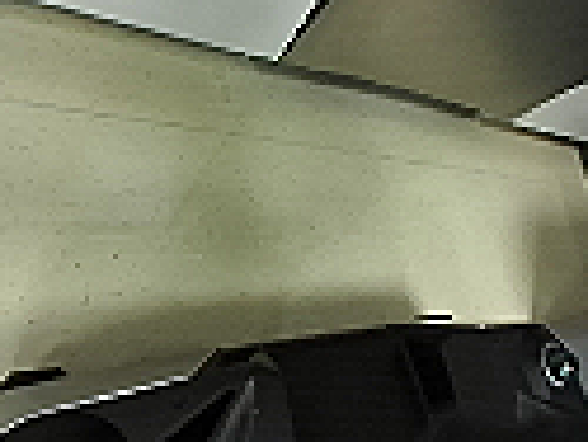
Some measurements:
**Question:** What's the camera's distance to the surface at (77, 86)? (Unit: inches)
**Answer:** 27.2 in.

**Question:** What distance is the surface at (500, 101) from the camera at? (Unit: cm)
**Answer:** I'd estimate 97.2 cm.

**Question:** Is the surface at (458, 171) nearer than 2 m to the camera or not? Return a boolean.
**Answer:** true

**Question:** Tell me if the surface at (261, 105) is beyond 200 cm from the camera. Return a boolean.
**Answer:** false

